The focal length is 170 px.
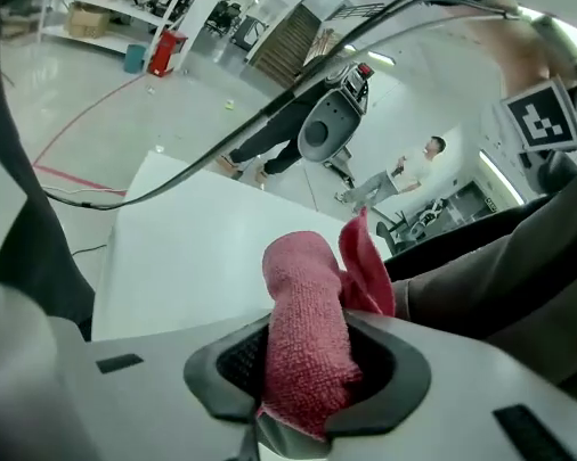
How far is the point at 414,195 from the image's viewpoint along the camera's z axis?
3.431 m

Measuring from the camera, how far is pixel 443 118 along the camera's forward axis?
201.0cm

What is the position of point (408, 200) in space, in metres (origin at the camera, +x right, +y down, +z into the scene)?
(2.947, -0.722, 3.604)

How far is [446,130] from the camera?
1.982 m

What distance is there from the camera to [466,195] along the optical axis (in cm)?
318.4

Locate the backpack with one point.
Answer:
[539, 266]

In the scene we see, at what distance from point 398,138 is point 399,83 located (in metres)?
1.612

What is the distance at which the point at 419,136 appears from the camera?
2.385m

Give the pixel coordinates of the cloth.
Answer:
[306, 322]

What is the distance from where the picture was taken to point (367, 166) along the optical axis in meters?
3.216

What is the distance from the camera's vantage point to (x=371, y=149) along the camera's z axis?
3.194m

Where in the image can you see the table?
(198,241)

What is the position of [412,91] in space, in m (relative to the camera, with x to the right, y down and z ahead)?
(2.568, -2.983, 2.476)

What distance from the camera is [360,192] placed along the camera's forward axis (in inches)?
104.13

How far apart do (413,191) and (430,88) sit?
2323 millimetres
